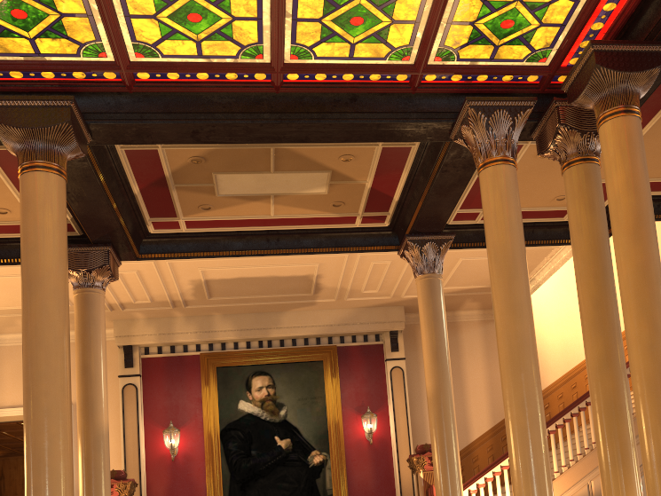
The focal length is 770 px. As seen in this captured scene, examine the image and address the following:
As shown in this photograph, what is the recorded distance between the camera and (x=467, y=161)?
841 cm

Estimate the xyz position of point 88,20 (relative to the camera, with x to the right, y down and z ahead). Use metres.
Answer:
(-1.82, -1.65, 6.54)

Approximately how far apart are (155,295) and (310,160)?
5318 mm

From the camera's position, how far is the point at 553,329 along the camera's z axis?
50.9ft

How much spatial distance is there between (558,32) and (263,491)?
9.69m

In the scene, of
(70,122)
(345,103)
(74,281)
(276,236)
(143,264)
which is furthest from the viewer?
(143,264)

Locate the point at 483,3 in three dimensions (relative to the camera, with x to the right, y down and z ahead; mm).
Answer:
(1200, -1896, 6540)

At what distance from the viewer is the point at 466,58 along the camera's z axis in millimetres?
7206

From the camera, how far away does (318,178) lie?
365 inches

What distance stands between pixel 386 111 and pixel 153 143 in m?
2.16

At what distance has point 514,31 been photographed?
6890 mm

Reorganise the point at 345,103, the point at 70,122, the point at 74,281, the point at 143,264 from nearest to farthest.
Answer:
the point at 70,122
the point at 345,103
the point at 74,281
the point at 143,264

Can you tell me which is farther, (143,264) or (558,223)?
(143,264)

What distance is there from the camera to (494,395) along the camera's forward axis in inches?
588

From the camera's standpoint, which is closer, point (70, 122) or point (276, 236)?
point (70, 122)

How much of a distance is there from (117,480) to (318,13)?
6.63 meters

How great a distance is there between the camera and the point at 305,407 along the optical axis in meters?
14.3

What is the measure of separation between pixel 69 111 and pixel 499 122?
3658mm

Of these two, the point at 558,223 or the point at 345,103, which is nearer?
the point at 345,103

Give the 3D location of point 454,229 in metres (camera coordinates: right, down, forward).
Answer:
(1.71, -0.26, 10.83)

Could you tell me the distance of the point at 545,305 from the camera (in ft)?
51.4

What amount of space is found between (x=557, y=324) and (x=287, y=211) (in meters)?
7.81

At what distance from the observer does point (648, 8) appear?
21.6ft
